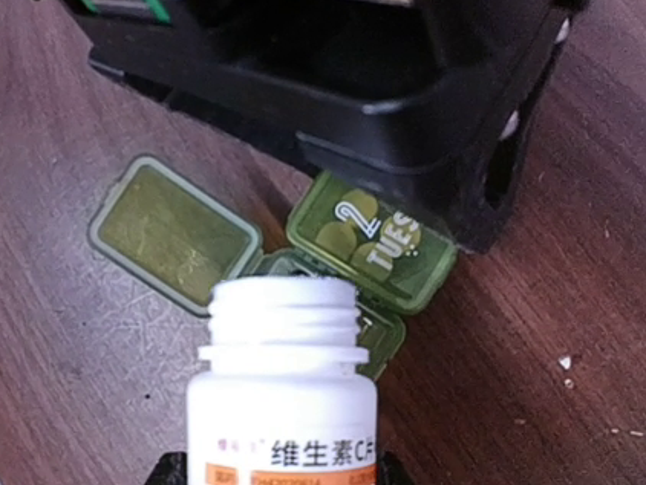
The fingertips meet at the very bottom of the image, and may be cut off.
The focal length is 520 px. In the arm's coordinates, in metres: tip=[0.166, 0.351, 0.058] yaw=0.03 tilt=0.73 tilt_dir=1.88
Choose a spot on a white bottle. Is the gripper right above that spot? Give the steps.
White bottle: at (280, 412)
Going straight down, the gripper lands at: (285, 481)
Error right in the picture ≈ 0.006 m
Error up in the picture ≈ 0.017 m
Picture right, in the arm's axes = (cos(yaw), sin(yaw)) = (cos(0.03), sin(0.03)) = (1.000, 0.030)
Picture up, in the arm's axes = (-sin(yaw), cos(yaw)) = (-0.030, 1.000)
Move = error right × picture right + error up × picture up = 0.006 × (1.000, 0.030) + 0.017 × (-0.030, 1.000) = (0.005, 0.017) m
Target = tip + move = (0.166, 0.351) + (0.005, 0.017) = (0.171, 0.368) m
Distance to move = √(0.005² + 0.017²) = 0.018 m
Lined up (within 0.02 m)? 0.018 < 0.02, so yes
